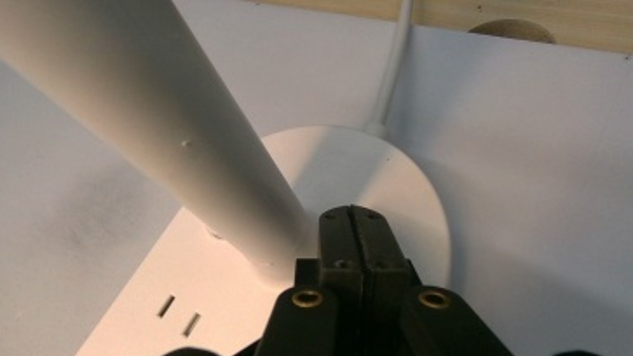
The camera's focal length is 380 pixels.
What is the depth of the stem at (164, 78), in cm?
5.7
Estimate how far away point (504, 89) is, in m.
0.160
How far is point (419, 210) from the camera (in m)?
0.117
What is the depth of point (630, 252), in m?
0.121
